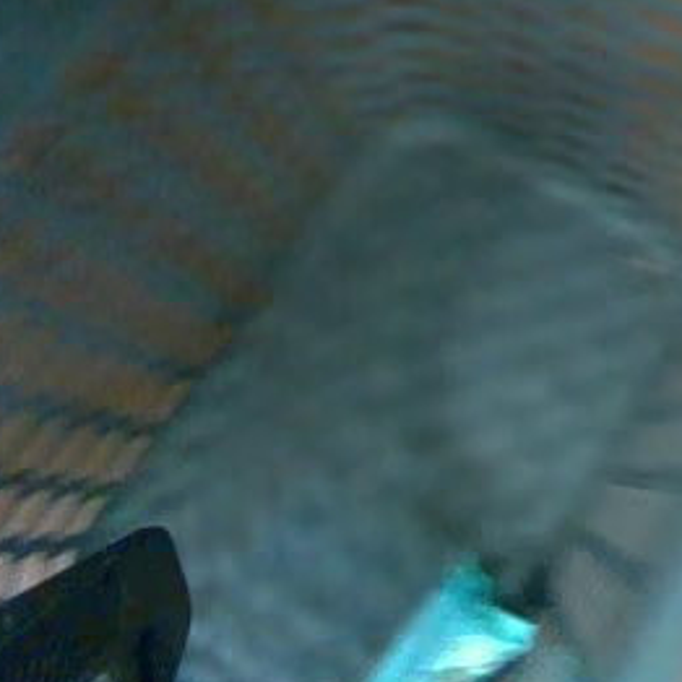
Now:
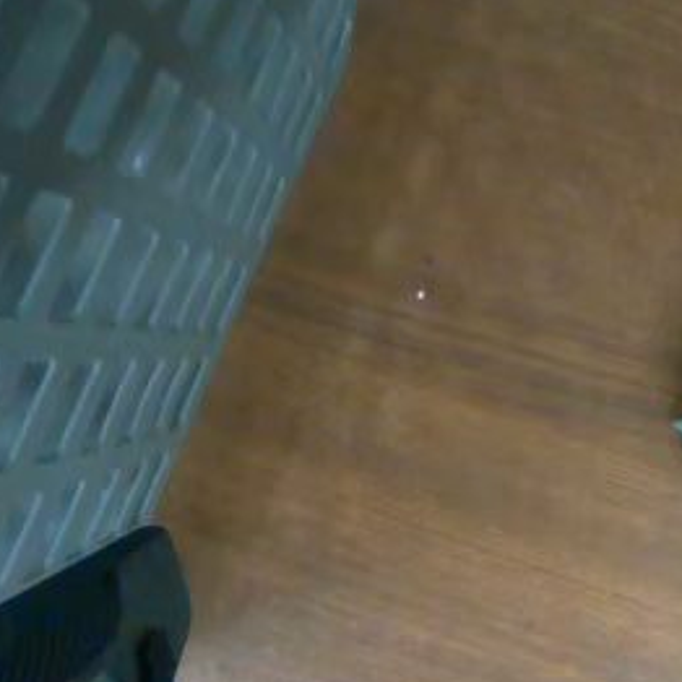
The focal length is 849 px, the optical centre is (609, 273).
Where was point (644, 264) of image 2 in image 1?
out of view
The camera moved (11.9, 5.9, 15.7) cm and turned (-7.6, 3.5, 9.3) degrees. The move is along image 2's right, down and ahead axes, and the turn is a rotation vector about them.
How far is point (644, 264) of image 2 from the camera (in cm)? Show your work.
In image 1: out of view, so can't triangulate
Depth ~ 37.4 cm
